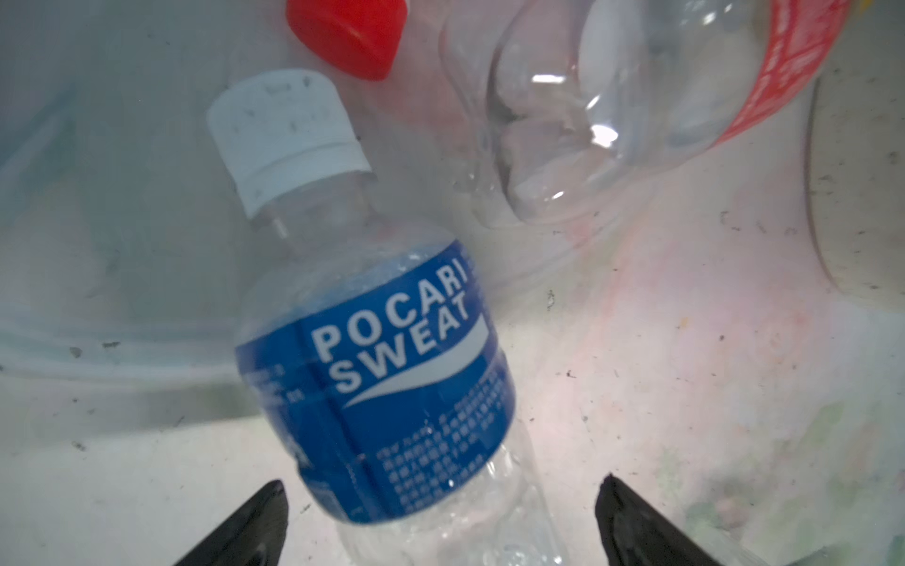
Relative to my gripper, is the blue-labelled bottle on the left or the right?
Relative to the gripper, the blue-labelled bottle is on the left.

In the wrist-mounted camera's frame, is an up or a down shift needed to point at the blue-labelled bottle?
To face the blue-labelled bottle head-on, the arm should shift in its camera frame up.

